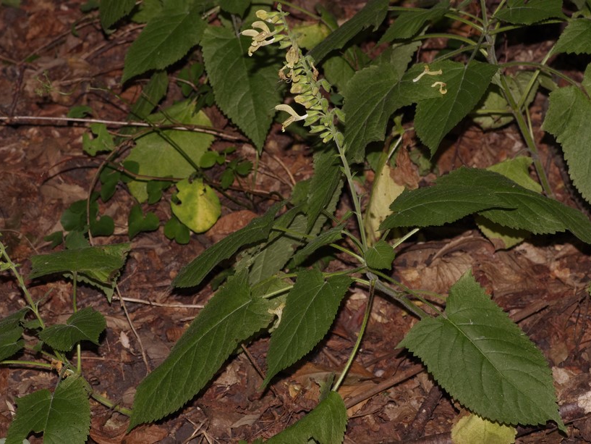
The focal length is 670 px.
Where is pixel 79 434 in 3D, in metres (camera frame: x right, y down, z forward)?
(-0.81, 0.80, 2.54)

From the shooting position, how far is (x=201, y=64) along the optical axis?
12.9 ft

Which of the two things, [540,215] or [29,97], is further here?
[29,97]

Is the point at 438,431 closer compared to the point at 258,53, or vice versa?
the point at 438,431

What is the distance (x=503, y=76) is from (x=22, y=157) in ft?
8.83

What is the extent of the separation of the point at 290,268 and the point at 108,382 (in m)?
0.96

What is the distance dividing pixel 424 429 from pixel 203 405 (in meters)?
0.94

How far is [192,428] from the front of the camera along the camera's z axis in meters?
2.83

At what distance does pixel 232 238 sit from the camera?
2674 millimetres

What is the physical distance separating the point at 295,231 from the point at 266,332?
576mm

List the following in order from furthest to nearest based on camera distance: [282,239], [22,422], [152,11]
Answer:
1. [152,11]
2. [282,239]
3. [22,422]

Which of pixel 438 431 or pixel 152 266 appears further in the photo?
pixel 152 266

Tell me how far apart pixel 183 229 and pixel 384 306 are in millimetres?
1098

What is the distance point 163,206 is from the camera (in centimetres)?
365

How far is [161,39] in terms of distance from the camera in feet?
11.4

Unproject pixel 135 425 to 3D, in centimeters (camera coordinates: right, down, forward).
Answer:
(-60, 76, 250)

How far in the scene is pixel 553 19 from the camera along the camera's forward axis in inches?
130

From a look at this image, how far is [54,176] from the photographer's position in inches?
149

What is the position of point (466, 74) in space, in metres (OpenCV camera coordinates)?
(0.72, -0.62, 2.81)

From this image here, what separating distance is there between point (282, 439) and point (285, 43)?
1.37m

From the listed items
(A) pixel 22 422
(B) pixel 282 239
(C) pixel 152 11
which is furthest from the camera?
(C) pixel 152 11

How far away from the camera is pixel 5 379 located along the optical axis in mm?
3020

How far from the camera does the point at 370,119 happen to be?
281 cm
